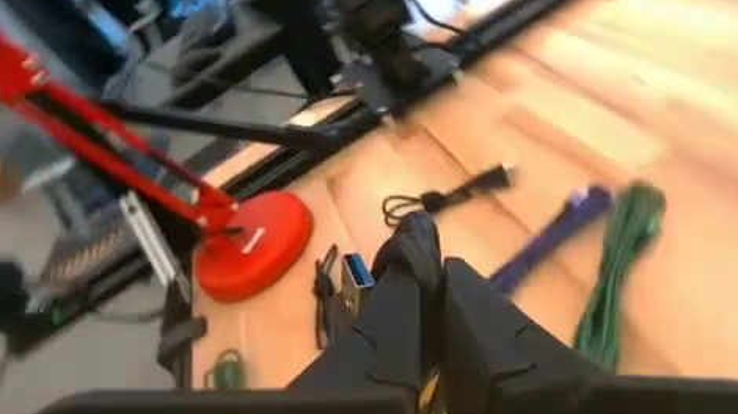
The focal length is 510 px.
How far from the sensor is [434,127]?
1.963ft

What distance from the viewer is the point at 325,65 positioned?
3.765 feet

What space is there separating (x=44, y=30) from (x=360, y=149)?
4.284 metres

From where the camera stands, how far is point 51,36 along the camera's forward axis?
153.54 inches

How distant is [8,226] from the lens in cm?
407.0

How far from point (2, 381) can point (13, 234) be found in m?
1.971

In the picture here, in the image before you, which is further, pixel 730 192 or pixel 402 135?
pixel 402 135

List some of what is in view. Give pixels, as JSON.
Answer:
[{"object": "black cable", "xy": [416, 234]}]

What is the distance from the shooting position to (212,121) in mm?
605

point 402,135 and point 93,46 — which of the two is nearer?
point 402,135

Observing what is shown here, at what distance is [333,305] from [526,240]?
17.7 centimetres

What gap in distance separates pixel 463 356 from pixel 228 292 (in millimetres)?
495

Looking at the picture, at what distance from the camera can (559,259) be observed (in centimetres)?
38.5

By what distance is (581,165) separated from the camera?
1.457 ft

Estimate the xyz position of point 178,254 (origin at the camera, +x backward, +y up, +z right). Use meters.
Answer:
(-0.620, -0.058, -0.231)

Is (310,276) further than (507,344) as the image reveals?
Yes

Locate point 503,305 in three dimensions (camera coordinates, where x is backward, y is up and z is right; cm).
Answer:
(-8.2, -1.6, 2.2)

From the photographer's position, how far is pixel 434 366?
9.1cm
